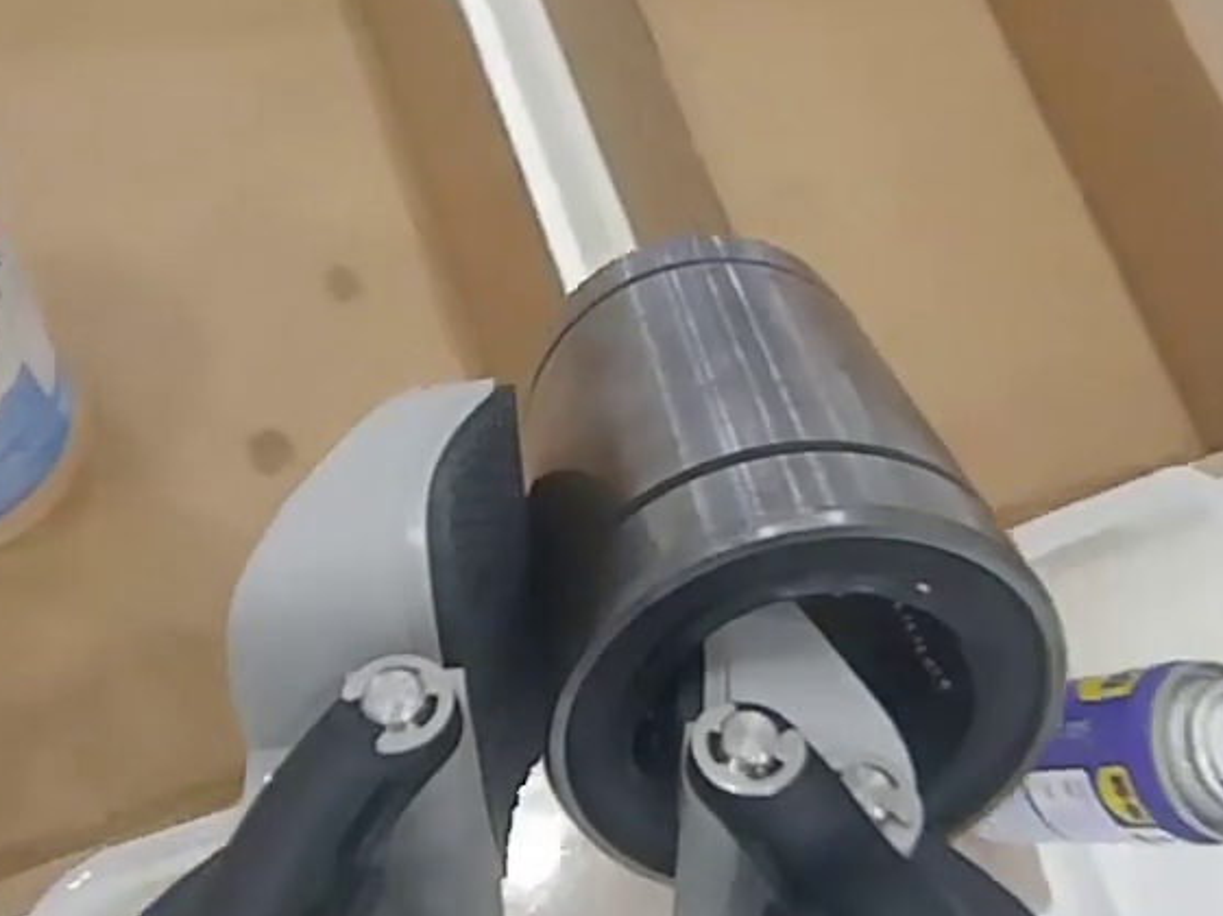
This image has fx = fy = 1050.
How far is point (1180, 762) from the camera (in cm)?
23.8
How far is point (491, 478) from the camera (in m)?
0.126
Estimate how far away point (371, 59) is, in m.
0.346
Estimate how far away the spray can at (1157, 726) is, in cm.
24.8
